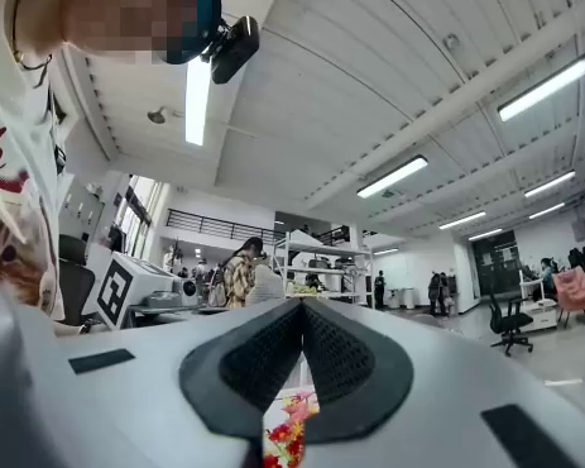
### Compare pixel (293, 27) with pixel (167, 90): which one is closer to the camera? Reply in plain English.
It's pixel (293, 27).

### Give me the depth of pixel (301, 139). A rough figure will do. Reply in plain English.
That's 2.3 m.

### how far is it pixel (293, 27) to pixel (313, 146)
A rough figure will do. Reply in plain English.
Somewhere around 1.5 m.

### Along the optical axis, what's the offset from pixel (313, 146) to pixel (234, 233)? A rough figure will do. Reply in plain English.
About 3.1 m further away.

